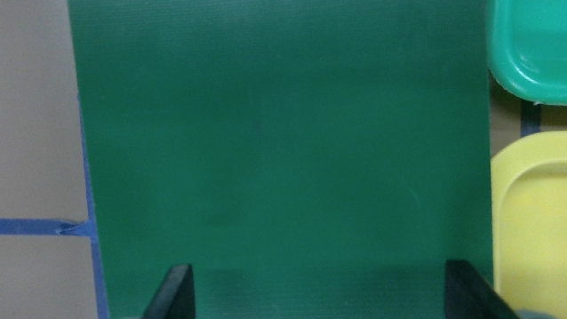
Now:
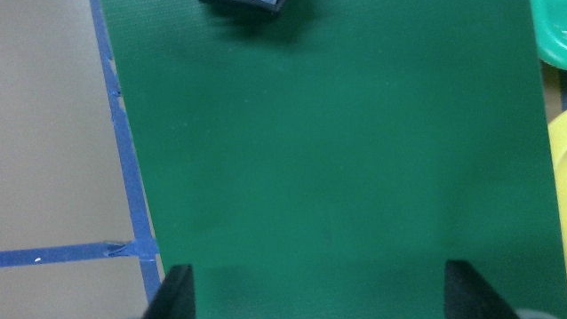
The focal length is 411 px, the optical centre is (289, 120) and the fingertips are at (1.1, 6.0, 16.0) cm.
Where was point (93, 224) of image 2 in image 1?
[48, 200]
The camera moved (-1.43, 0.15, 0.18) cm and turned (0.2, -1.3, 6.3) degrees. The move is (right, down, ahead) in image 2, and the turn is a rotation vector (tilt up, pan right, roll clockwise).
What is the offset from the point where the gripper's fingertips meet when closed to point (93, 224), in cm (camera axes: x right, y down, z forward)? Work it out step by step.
Match in image 1: (48, 200)
Lens distortion: small
Corrected for the turn = (48, 200) rotated by (-0.2, 1.3, -6.3) degrees = (70, 226)
Disparity in x = 70 - 93 = -23 px
Pixels from centre = 70 - 289 = -219 px
Depth = (focal length · move right - pixels from centre · move ahead) / disparity = (411 · (-1.43) - (-219) · 0.18) / (-23) = (-587.73 - (-39.42)) / (-23) = -548.31 / (-23) = 23.8 cm
Right of the camera = (x - centre x) · depth / focal length = (93 - 289) · 23.8 / 411 = -11.3 cm
Down from the camera = (y - centre y) · depth / focal length = (224 - 120) · 23.8 / 411 = 6.0 cm
Offset = (right, down, depth) - fingertips = (-11.3, 6.0, 23.8) - (1.1, 6.0, 16.0) = (-12.4, 0.0, 7.8) cm
Between the fingers? no
